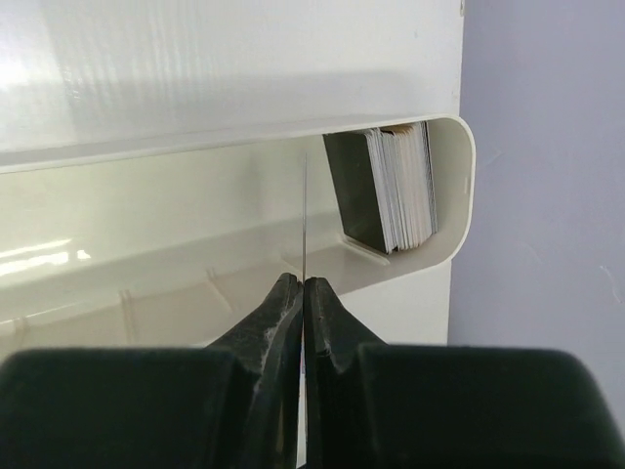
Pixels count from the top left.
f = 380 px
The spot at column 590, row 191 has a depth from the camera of 30.6 cm.
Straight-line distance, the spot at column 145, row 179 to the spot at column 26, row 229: 6.8 cm.
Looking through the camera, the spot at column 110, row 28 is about 20.6 cm away.
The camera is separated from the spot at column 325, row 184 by 29.4 cm.
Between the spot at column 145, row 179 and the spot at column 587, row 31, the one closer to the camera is the spot at column 145, row 179.
